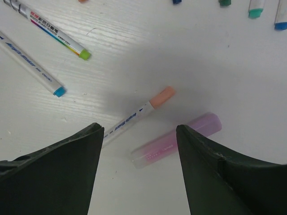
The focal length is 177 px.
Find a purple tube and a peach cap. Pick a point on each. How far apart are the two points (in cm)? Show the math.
Purple tube: pixel (165, 144), depth ≈ 21.7 cm
Peach cap: pixel (162, 96), depth ≈ 20.4 cm
Gap in the image plane ≈ 5.9 cm
Depth gap = 21.7 - 20.4 = 1.3 cm
Total distance = √(gap in the image plane² + depth gap²) = √(5.9² + 1.3²) = 6.0 cm
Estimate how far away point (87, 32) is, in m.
0.18
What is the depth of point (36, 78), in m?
0.19
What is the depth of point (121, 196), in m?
0.25
